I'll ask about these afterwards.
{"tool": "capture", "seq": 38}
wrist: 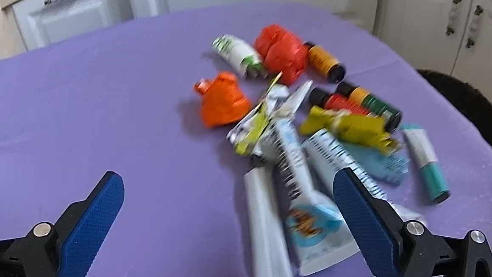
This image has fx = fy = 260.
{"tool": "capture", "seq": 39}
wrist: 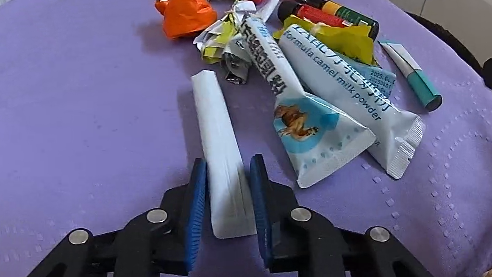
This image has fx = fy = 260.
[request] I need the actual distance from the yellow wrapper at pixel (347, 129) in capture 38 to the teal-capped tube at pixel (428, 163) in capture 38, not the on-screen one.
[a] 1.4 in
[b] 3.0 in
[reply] b
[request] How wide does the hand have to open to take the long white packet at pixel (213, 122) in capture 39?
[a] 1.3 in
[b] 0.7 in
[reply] b
